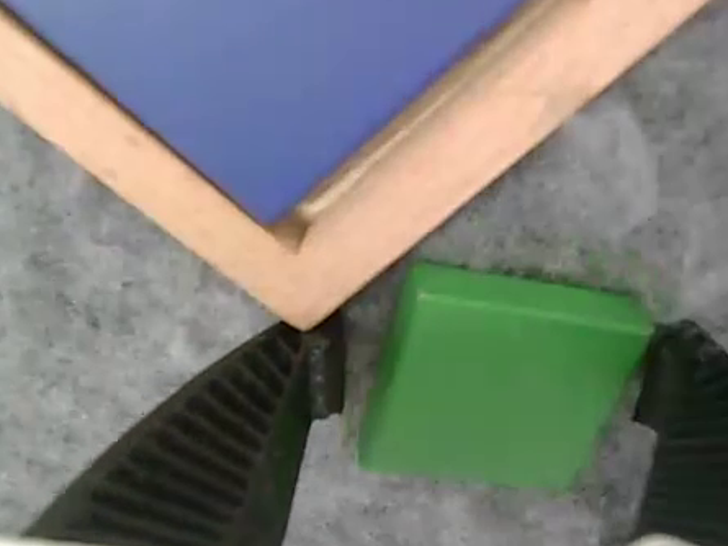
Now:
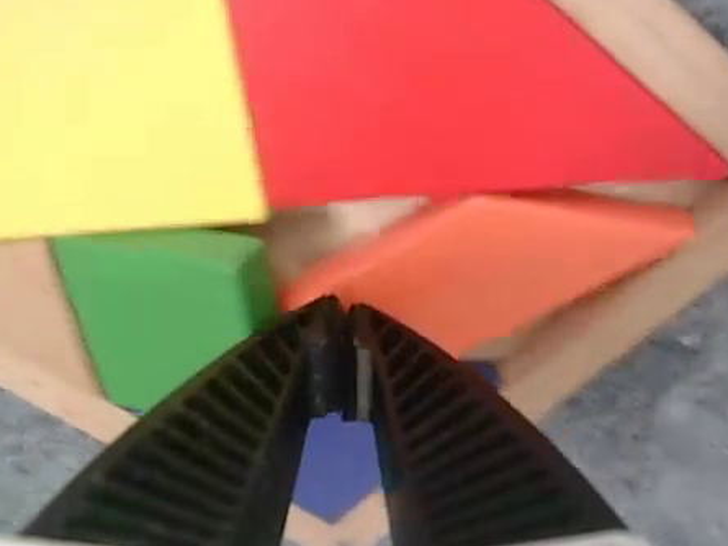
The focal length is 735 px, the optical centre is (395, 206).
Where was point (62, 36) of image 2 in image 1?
out of view
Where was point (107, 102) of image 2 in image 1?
out of view
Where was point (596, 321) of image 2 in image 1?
out of view
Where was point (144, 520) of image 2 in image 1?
on the gripper
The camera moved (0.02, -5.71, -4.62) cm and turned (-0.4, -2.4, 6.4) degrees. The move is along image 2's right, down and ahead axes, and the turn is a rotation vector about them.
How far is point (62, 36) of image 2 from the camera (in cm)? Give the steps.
Match in image 1: out of view, so can't triangulate
Estimated depth: about 10.0 cm
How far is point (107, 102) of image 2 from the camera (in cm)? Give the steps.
Match in image 1: out of view, so can't triangulate
Estimated depth: about 10.4 cm
